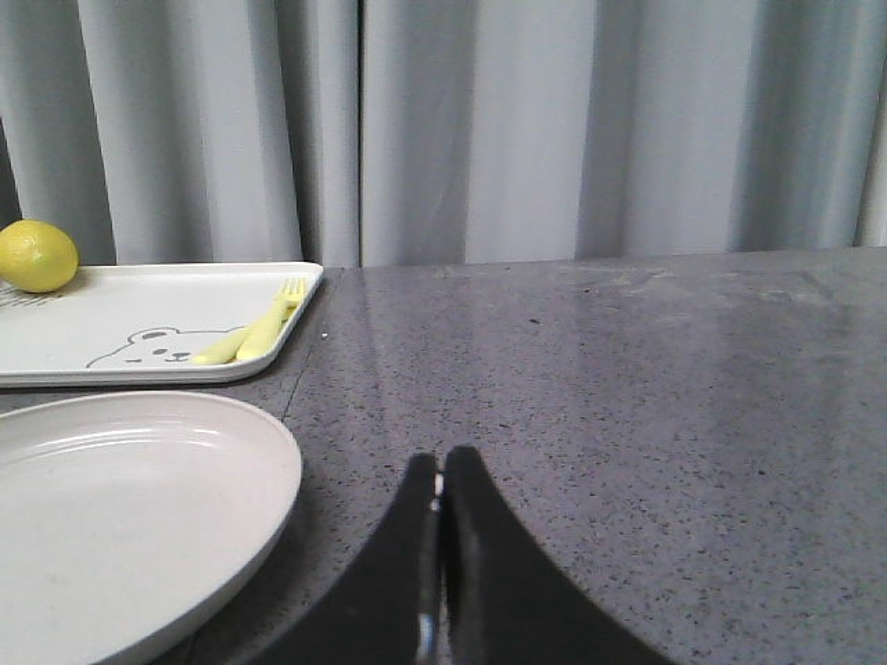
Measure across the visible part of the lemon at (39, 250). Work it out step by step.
Real size ≈ 6.4 cm
Opposite edges: (39, 220), (39, 291)
Size in the image = 291 - 220 = 71 px
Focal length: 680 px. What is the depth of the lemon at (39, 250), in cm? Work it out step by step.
Distance = focal length * real size / size in the image = 680 * 6.4 / 71 = 61.3 cm
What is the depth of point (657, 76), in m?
0.69
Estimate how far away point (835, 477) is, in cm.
32.1
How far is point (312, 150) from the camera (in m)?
0.69
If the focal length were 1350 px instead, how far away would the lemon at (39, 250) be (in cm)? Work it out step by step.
Distance = focal length * real size / size in the image = 1350 * 6.4 / 71 = 121.7 cm
